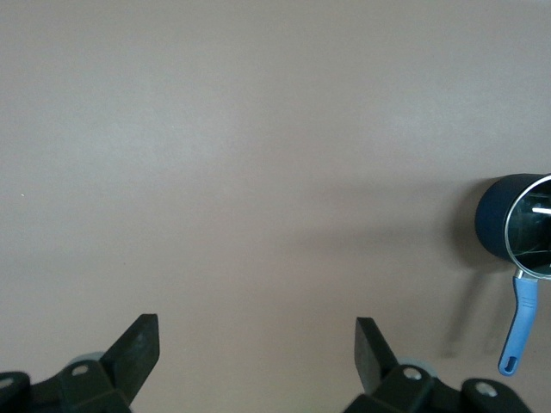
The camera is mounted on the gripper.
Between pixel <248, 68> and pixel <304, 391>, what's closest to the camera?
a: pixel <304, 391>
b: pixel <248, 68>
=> b
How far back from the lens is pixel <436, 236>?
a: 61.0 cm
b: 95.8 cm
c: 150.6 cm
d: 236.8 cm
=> a
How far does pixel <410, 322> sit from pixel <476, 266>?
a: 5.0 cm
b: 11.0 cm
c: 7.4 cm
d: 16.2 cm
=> d
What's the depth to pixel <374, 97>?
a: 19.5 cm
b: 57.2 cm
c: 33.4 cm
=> b
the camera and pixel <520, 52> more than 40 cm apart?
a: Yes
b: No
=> a
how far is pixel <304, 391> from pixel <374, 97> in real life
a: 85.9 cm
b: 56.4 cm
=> b
